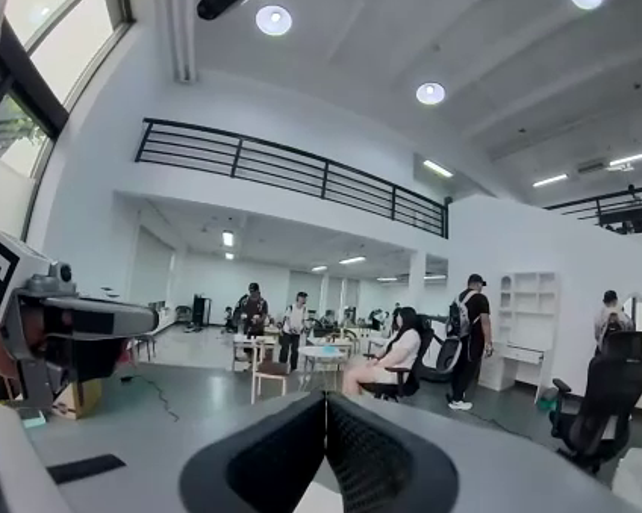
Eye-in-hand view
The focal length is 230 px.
1. In the actual world, the spot at [471, 105] is how far from the spot at [264, 274]? I need it in feet. Use a full sentence.
Measured point to point, the spot at [471, 105] and the spot at [264, 274] are 25.5 feet apart.
2. Of the spot at [471, 105] and the spot at [477, 382], which one is farther from the camera? Use a full sentence.
In terms of distance to the camera, between the spot at [477, 382] and the spot at [471, 105] the larger belongs to the spot at [471, 105].
3. Estimate how far from the lens the spot at [294, 189] is. I need it in feet. Use a full sentence.
The estimated depth of the spot at [294, 189] from the camera is 12.4 feet.
4. Has the spot at [264, 274] got more than 32 feet of space between it and the camera?
No.
5. Distance of the spot at [500, 164] from the lens? I need it in feet. Use a full sentence.
The camera sees the spot at [500, 164] at a depth of 20.2 feet.
6. Tell which is farther away: the spot at [208, 141] or the spot at [173, 371]. Use a full sentence.
In terms of distance to the camera, between the spot at [208, 141] and the spot at [173, 371] the larger belongs to the spot at [208, 141].
